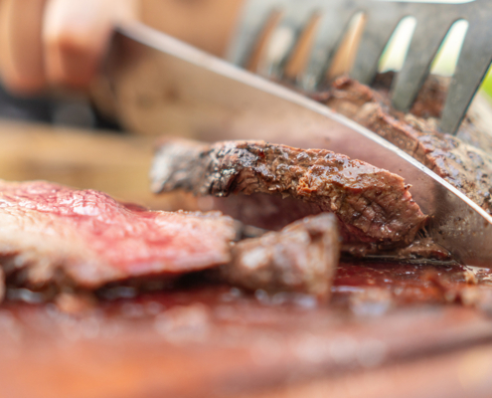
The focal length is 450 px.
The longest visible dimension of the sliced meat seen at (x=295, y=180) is 9.4 cm.
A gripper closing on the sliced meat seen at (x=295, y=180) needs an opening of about 2.7 cm.
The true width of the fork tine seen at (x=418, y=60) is 1.1 cm.
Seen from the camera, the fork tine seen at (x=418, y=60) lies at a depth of 19.2 cm.
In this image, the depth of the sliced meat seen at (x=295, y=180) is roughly 15.7 cm.
